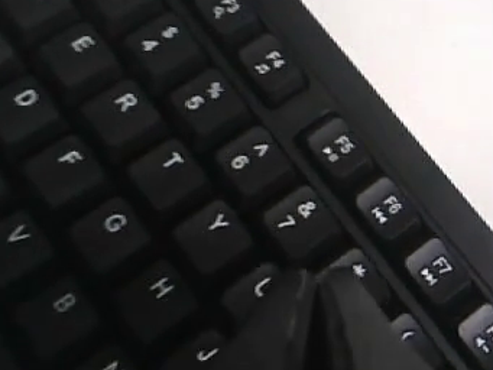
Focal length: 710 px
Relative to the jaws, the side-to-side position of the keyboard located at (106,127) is 4.9 cm left.
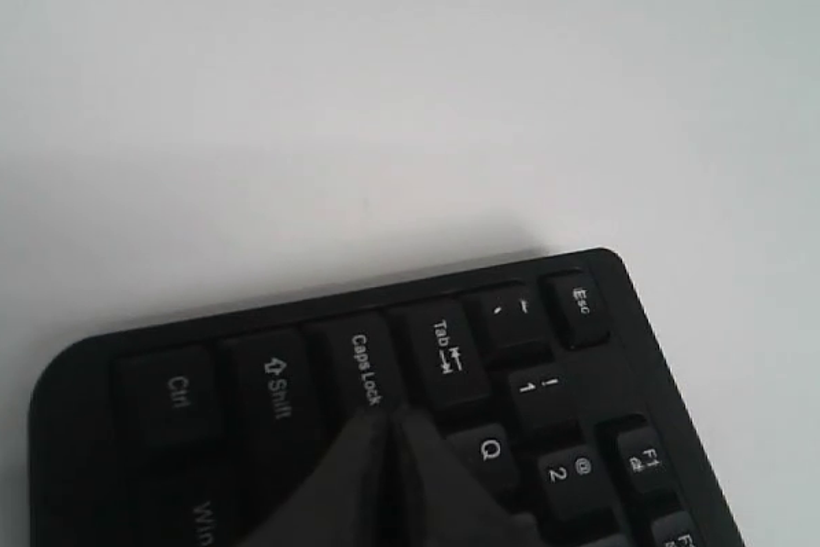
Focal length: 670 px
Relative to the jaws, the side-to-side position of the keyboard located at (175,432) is 4.0 cm left.
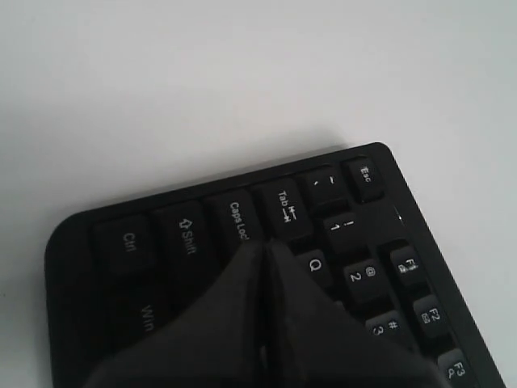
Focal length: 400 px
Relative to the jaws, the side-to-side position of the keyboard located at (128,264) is 4.4 cm left.
